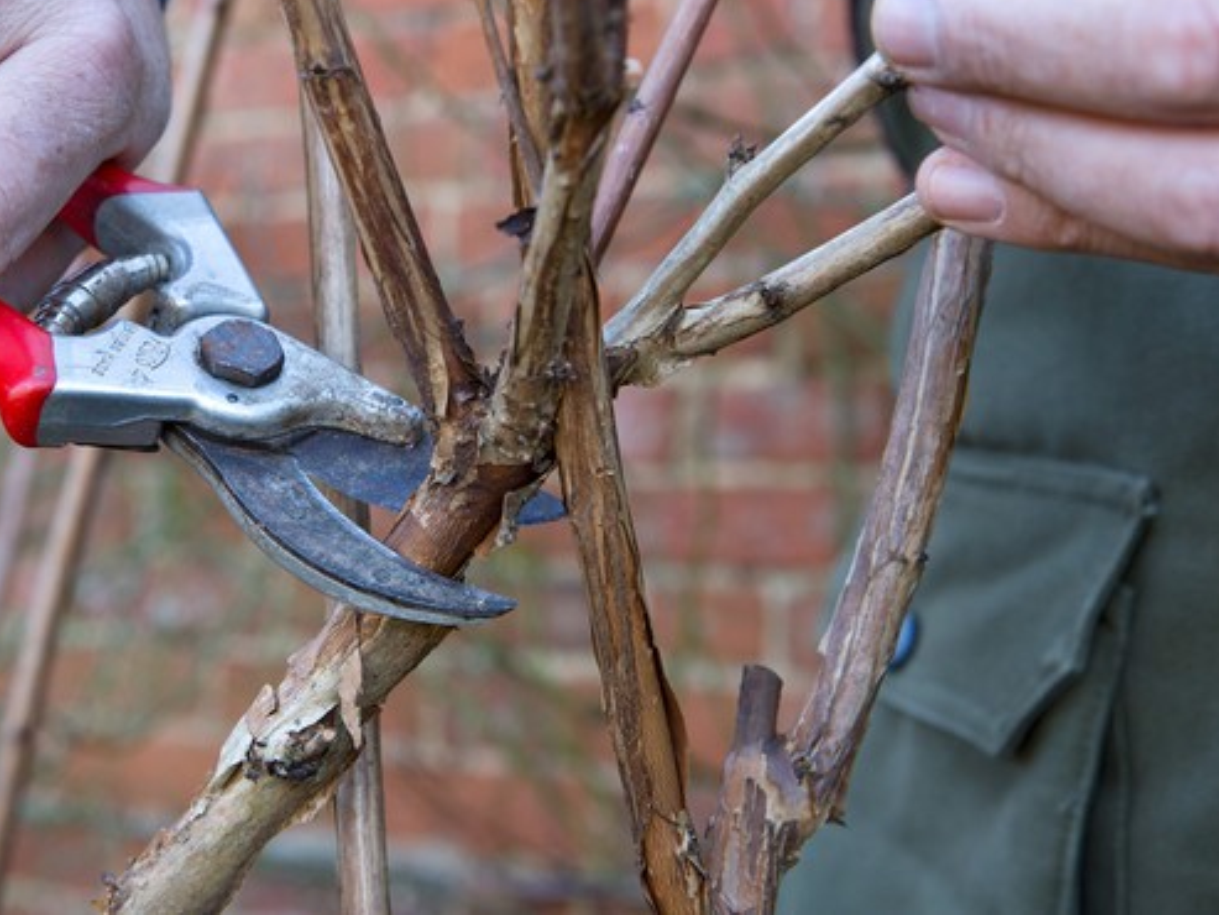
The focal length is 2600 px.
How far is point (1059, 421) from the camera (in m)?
0.54
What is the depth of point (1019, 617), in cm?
55.1
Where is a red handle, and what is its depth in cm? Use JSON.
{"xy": [3, 362], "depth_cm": 44.8}
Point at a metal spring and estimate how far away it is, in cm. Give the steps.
Pixel: (100, 293)
Edge pixels: (35, 322), (169, 260)
Span in the image = sqrt((169 - 35)^2 + (322 - 260)^2) = 148 px
Actual span: about 2.6 cm
Depth = focal length * actual span / span in the image = 2600 * 2.6 / 148 = 45.7 cm
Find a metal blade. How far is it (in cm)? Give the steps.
Pixel: (325, 537)
Edge pixels: (164, 436), (493, 617)
Span in the image = sqrt((493 - 164)^2 + (617 - 436)^2) = 376 px
Actual span: about 6.1 cm
Depth = focal length * actual span / span in the image = 2600 * 6.1 / 376 = 42.2 cm
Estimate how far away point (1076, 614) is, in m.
0.53
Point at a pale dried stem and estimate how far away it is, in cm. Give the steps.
Pixel: (772, 295)
Edge pixels: (616, 377), (930, 216)
Span in the image = sqrt((930 - 616)^2 + (377 - 216)^2) = 353 px
Actual span: about 5.5 cm
Depth = focal length * actual span / span in the image = 2600 * 5.5 / 353 = 40.5 cm
